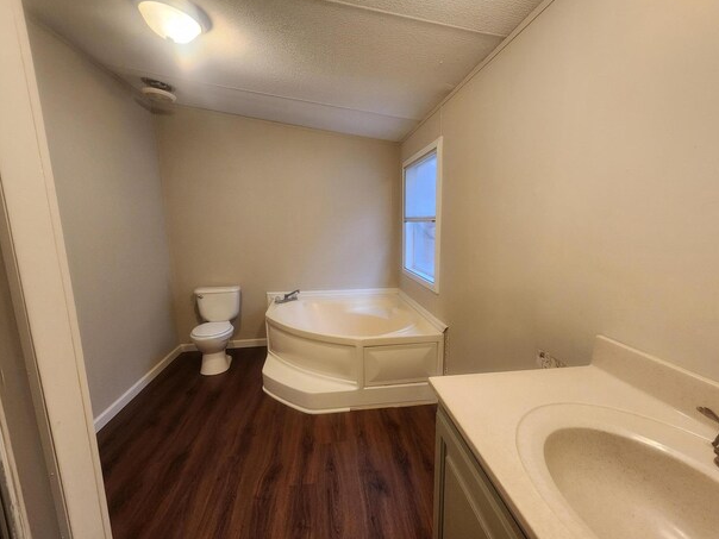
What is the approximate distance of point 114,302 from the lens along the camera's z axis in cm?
214

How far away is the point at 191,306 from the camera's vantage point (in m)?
3.11

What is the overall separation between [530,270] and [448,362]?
1.06 m

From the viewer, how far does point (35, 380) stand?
0.58m

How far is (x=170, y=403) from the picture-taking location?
2224 millimetres

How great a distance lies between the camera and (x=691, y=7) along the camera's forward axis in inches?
29.7

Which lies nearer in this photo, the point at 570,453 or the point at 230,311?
the point at 570,453

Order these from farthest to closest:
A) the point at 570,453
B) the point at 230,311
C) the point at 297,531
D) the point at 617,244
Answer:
1. the point at 230,311
2. the point at 297,531
3. the point at 617,244
4. the point at 570,453

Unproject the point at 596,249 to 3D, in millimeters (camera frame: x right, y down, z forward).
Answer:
(812, -68, 1018)

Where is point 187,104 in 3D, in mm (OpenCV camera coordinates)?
(-1614, -1550, 2813)

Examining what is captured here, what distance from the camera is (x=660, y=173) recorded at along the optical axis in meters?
0.83

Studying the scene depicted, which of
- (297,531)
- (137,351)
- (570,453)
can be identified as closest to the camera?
(570,453)

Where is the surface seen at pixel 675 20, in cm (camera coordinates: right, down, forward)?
(83, -65, 79)

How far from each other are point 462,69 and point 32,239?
2016 mm

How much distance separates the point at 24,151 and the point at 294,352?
206 centimetres

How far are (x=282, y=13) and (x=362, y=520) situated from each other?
234 centimetres

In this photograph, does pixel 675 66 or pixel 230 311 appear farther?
pixel 230 311

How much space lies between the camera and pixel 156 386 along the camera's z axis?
2.48m

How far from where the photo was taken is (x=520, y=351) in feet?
4.58

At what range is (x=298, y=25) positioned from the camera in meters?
1.46

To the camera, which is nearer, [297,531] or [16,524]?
[16,524]

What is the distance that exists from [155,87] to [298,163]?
4.17 ft

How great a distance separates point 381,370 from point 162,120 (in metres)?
3.03
